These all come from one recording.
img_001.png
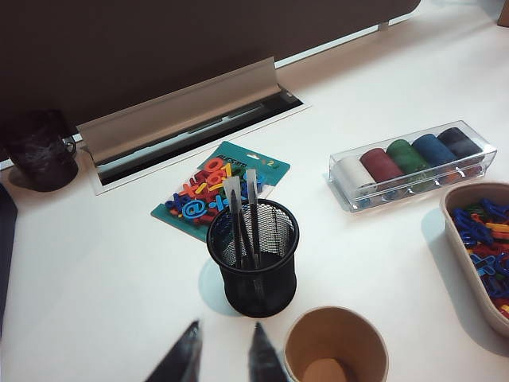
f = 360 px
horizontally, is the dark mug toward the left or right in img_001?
left
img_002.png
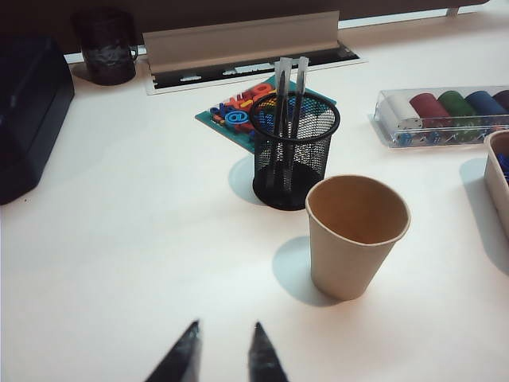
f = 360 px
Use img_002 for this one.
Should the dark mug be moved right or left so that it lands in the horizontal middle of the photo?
right
